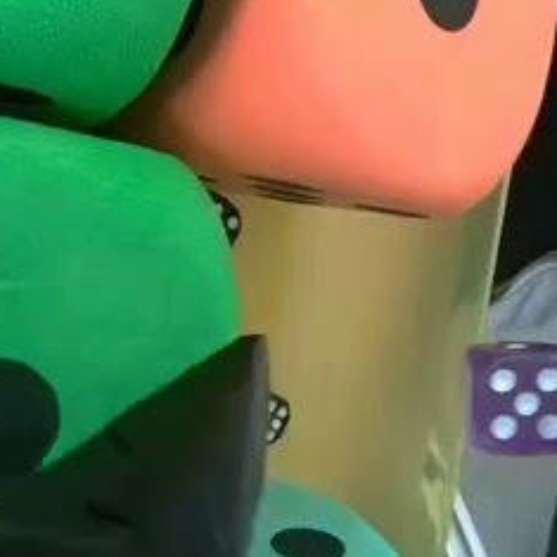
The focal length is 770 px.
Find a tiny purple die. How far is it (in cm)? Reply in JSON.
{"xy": [527, 408], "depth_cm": 9.9}
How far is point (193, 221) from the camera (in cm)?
11.2
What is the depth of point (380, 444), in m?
0.209
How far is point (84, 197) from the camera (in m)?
0.098
